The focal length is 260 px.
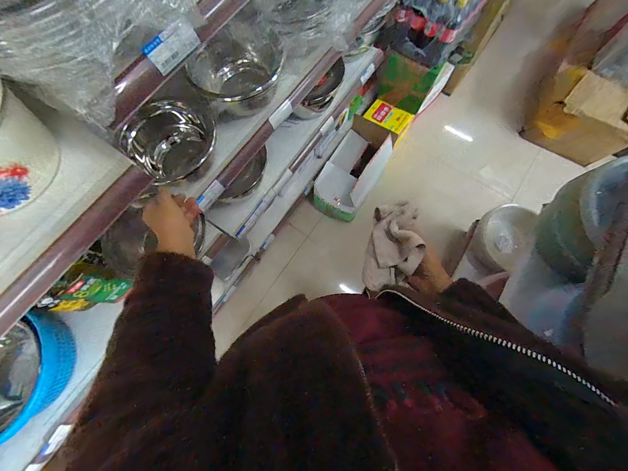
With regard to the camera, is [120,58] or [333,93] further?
[333,93]

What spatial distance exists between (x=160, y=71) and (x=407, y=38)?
1093 millimetres

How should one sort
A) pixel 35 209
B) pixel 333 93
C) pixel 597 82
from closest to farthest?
1. pixel 35 209
2. pixel 333 93
3. pixel 597 82

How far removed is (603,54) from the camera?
1312 mm

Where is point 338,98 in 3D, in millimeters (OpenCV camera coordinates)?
(96, -534, 1029)

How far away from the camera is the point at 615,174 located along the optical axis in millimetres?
731

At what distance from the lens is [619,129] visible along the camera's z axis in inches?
50.57

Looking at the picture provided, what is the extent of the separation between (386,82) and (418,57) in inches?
7.57

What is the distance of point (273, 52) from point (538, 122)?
1.67m

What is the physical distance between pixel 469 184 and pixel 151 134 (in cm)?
173.6

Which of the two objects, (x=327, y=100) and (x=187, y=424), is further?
(x=327, y=100)

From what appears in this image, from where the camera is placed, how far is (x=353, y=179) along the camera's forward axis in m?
1.30

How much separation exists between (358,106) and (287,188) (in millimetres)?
611

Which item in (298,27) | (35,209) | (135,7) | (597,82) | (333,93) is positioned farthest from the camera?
(597,82)

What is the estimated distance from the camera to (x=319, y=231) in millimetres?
1387

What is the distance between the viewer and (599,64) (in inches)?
52.93

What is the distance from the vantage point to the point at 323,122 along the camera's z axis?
1074mm

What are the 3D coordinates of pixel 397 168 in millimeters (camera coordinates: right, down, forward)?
(714, -570, 2242)

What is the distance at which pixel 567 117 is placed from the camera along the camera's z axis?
52.42 inches

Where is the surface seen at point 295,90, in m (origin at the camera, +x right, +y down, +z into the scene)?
(-0.049, -0.394, 0.714)

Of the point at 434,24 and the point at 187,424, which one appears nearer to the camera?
the point at 187,424

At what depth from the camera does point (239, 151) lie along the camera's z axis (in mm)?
657

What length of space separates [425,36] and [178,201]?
1.12 metres
